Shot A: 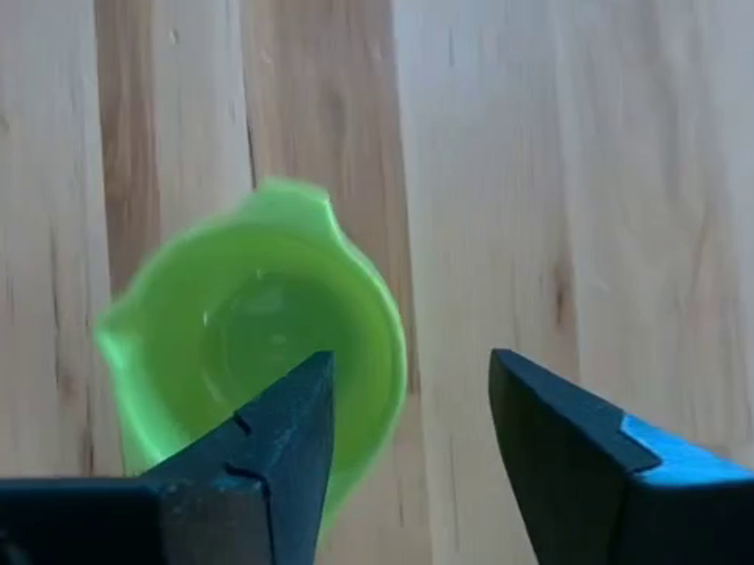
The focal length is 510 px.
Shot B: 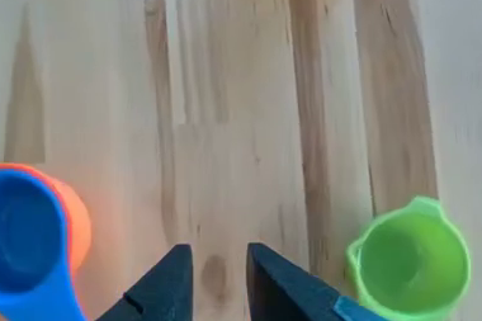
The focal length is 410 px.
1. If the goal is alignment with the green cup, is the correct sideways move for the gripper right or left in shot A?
left
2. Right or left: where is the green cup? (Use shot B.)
right
